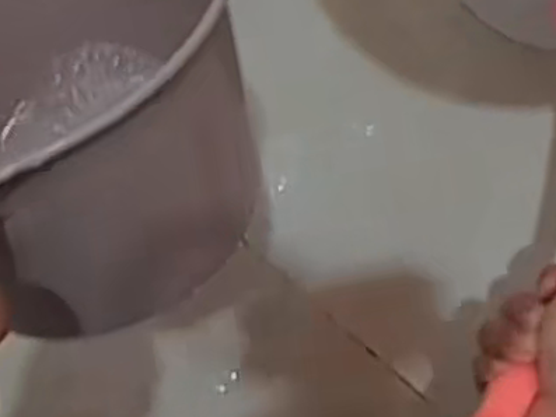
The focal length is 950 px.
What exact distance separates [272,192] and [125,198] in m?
0.327

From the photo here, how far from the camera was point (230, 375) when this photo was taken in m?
0.621

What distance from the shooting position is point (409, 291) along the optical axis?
0.622 metres

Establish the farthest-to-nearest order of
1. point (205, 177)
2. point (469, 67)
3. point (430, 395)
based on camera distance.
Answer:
point (469, 67), point (430, 395), point (205, 177)

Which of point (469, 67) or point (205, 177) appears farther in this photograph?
point (469, 67)

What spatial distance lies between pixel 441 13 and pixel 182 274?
15.85 inches

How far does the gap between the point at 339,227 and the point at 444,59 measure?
0.476ft

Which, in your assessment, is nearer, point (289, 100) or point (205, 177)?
point (205, 177)

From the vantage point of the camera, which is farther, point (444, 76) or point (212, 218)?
point (444, 76)

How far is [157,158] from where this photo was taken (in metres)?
0.334

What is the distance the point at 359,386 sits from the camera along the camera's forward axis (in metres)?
0.619

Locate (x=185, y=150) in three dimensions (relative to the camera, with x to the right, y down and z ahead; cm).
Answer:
(-3.2, -2.1, 34.0)

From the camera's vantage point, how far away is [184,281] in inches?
13.74

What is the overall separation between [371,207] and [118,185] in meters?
0.363

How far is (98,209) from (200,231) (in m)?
0.040

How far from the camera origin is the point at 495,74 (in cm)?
67.6

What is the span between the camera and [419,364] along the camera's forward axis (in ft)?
2.032

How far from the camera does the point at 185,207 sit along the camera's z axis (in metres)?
0.342

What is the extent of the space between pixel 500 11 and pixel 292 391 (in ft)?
0.946

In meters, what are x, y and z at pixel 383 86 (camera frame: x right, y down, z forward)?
(0.075, -0.088, 0.678)

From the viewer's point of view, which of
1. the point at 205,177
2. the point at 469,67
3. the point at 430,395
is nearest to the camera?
the point at 205,177

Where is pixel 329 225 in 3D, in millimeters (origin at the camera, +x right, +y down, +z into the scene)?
(36, 12, 662)

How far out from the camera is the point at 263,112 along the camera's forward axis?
657 mm
